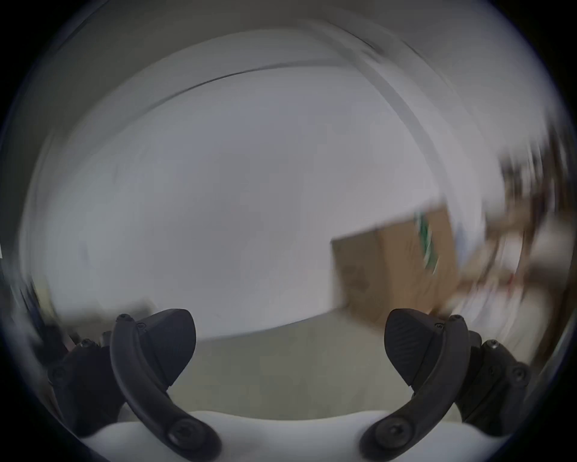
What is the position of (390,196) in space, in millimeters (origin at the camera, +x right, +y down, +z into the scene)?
(922, -314, 1351)

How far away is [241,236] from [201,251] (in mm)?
327

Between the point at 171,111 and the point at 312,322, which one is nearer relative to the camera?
the point at 312,322

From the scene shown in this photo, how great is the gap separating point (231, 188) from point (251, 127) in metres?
0.63

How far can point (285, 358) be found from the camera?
27.10 inches

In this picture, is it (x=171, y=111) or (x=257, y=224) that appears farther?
(x=171, y=111)

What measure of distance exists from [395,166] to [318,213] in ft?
3.28

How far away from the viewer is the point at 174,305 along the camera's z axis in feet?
3.44

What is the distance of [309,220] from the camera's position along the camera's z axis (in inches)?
49.49

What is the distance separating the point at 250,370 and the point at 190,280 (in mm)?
799

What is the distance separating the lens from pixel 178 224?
3.841 ft

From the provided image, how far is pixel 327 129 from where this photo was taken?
1.41 metres

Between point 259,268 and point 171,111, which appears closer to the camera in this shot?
point 259,268

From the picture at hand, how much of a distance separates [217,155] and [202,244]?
2.482 feet

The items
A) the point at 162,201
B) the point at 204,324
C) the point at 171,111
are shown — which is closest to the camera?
the point at 204,324

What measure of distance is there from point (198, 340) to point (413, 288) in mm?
1367

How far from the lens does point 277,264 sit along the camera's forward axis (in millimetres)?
1184

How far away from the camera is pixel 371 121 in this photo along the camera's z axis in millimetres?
1485

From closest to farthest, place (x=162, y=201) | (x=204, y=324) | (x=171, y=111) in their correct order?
(x=204, y=324) < (x=162, y=201) < (x=171, y=111)

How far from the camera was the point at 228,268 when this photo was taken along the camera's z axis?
1.15 metres

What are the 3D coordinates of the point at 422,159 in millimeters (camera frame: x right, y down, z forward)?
(1587, -848, 1484)

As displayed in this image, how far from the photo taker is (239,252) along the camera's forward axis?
3.861ft

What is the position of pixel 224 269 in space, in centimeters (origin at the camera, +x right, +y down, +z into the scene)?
(-46.0, 27.4, 114.4)
